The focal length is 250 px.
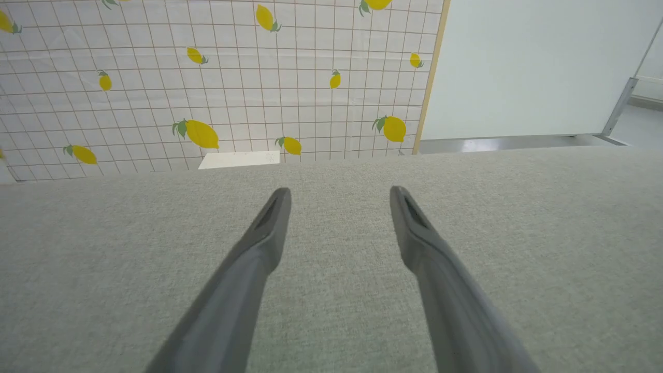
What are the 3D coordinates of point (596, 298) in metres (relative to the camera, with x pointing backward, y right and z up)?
(-0.145, 0.164, -0.075)

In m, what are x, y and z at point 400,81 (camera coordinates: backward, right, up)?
(-0.765, 0.215, 0.287)

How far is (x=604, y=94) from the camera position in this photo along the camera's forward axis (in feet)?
3.731

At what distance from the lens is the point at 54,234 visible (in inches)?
7.35

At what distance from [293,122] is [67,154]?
66.4cm

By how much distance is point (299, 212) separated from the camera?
214 mm

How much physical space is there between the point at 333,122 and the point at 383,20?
0.999 feet

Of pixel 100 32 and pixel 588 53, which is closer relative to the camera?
pixel 100 32

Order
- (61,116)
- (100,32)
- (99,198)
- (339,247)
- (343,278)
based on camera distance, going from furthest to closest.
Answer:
(61,116) > (100,32) > (99,198) > (339,247) > (343,278)

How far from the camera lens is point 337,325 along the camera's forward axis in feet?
0.430

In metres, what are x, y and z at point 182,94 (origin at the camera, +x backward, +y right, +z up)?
(-0.683, -0.396, 0.224)

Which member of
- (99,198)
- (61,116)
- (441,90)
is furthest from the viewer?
(441,90)

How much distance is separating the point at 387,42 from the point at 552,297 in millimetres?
714

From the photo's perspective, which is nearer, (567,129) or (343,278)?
(343,278)

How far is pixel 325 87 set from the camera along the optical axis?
2.428ft

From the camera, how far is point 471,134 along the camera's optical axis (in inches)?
45.00

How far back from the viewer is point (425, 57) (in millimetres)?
741

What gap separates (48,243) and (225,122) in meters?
0.611

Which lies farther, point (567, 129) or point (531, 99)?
point (567, 129)

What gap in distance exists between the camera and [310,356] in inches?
4.64

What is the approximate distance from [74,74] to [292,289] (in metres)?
0.837

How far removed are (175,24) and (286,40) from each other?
264 millimetres

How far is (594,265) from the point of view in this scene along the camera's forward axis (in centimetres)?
16.8
